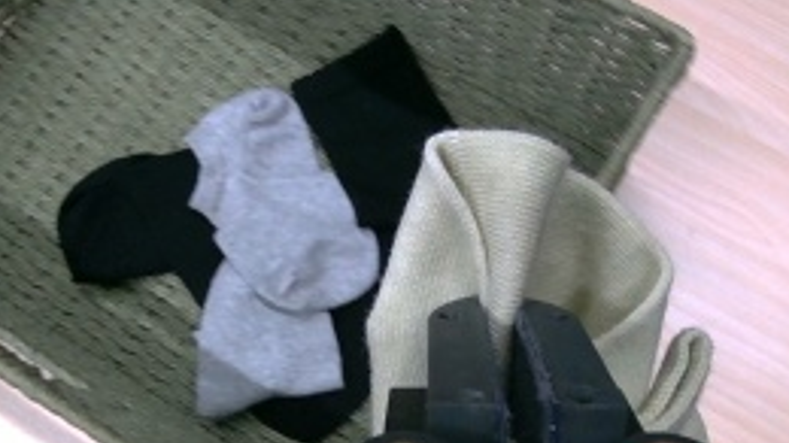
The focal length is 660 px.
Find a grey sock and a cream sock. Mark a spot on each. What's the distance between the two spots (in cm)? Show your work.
Grey sock: pixel (268, 223), depth: about 35.6 cm
Cream sock: pixel (526, 238), depth: about 11.7 cm
Gap across the image: about 11.3 cm
Depth gap = 35.6 - 11.7 = 23.9 cm
Distance = sqrt(gap across the image^2 + depth gap^2) = sqrt(11.3^2 + 23.9^2) = 26.4 cm
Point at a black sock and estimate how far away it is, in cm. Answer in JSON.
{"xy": [365, 104], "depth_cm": 38.3}
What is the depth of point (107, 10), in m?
0.41
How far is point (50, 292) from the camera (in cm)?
38.3
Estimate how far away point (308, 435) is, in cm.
35.6
